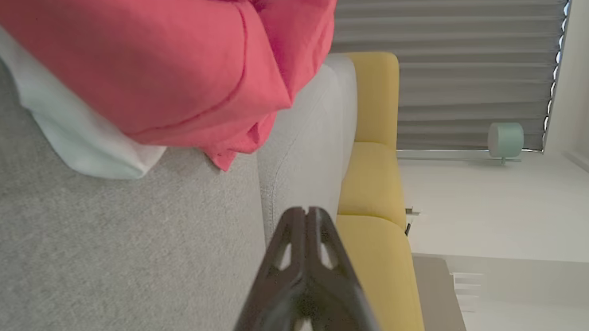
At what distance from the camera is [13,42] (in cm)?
10.8

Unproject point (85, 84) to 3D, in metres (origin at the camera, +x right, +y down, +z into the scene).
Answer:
(-0.054, -0.021, 0.103)

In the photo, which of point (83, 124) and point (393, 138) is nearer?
point (83, 124)

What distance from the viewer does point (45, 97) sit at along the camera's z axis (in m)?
0.12

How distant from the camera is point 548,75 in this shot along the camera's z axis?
134.06 inches

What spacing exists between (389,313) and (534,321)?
1199mm

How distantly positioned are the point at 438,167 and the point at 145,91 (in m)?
3.43

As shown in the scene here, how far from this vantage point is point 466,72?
3507 mm

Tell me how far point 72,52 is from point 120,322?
0.411 feet

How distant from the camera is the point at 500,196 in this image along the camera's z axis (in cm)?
269.8

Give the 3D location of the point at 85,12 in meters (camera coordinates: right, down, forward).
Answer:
(-0.039, -0.029, 0.075)

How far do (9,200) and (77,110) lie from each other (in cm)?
3.5

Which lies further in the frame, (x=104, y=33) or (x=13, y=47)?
(x=13, y=47)

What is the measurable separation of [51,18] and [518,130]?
357.3 cm

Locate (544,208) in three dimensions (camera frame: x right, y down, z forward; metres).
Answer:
(1.631, 0.278, 2.472)

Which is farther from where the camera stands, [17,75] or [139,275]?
[139,275]

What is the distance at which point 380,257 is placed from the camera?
146.6 centimetres

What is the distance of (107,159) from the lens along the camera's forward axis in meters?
0.14

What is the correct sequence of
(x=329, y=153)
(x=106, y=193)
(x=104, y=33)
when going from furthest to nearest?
(x=329, y=153), (x=106, y=193), (x=104, y=33)

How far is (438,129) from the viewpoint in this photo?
371.6cm

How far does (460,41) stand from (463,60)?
0.16 metres

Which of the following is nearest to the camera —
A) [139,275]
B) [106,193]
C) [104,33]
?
[104,33]

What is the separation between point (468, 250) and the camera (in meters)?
2.04
